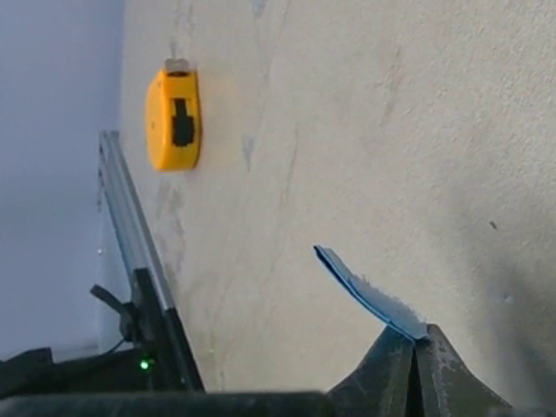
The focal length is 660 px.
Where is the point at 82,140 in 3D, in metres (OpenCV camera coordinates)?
(-0.188, -0.069, 0.703)

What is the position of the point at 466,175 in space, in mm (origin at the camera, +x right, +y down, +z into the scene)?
(48, -8, 163)

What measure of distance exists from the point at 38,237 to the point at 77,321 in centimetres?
13.6

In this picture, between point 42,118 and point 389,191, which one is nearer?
point 389,191

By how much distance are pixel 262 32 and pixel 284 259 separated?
0.10m

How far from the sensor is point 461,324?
17.1cm

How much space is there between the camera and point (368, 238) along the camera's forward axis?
0.710 feet

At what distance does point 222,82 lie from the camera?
0.35 m

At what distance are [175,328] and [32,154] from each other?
295 mm

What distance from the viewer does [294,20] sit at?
0.26 m

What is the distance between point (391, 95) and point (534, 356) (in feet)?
0.29

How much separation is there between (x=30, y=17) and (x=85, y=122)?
11.5cm

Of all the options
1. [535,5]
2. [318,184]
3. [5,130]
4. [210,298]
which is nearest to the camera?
[535,5]

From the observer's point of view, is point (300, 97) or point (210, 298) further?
point (210, 298)

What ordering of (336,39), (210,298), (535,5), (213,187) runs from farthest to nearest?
1. (210,298)
2. (213,187)
3. (336,39)
4. (535,5)

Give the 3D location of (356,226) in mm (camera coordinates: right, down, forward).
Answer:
(27, 6, 224)

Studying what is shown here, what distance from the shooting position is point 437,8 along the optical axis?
16.8cm

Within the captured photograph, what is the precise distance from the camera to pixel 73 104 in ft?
2.22

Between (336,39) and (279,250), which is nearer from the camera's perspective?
(336,39)

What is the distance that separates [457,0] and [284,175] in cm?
13.5

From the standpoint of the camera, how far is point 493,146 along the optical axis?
152 millimetres

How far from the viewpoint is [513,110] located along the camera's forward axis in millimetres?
144

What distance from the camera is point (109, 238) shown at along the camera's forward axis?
721 mm
